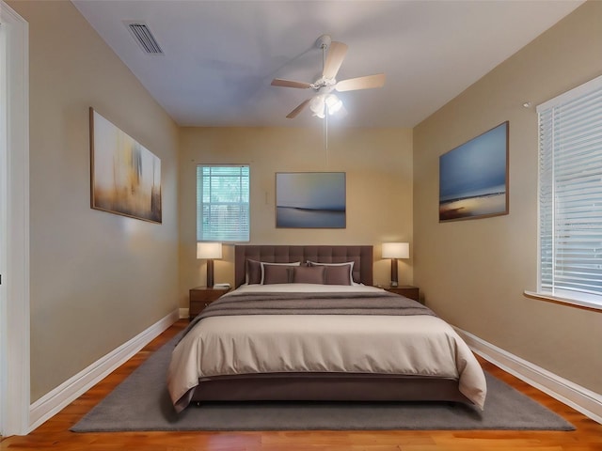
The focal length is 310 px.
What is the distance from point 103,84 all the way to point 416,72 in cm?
307

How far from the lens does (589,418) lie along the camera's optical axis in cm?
215

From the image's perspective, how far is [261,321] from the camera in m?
2.34

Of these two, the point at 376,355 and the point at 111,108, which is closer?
the point at 376,355

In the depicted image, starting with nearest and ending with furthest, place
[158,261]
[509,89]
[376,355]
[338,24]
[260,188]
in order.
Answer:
[376,355], [338,24], [509,89], [158,261], [260,188]

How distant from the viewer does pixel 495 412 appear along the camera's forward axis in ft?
7.23

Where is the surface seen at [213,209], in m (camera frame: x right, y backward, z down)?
(-1.39, -5.04, -0.25)

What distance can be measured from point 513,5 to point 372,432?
3220 mm

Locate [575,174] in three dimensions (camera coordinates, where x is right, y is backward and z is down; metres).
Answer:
(2.11, -2.42, -0.39)

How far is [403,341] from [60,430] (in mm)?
2291

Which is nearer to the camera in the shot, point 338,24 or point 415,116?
point 338,24

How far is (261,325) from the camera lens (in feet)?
7.50

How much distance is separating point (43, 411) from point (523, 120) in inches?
173

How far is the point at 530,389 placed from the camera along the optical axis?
257 cm

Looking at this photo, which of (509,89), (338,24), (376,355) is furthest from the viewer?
(509,89)

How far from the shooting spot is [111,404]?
2297mm

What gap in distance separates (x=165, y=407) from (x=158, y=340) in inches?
67.5

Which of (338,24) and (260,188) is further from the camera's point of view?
(260,188)

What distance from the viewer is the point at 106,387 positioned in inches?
101

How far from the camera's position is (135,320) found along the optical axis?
3451 millimetres

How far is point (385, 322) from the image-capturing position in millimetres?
2346

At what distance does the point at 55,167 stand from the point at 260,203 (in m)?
2.99

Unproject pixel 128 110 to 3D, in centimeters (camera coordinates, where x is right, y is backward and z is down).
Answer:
(-181, -329, -121)
